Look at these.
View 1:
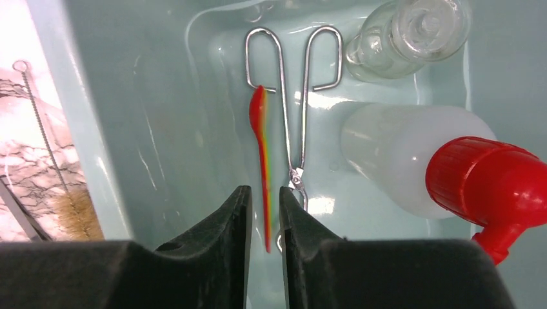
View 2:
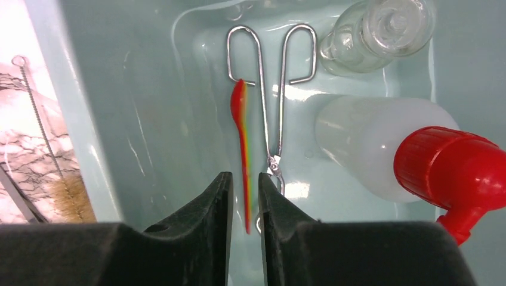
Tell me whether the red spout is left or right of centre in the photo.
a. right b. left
a
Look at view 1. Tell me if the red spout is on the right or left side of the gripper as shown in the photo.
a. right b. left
a
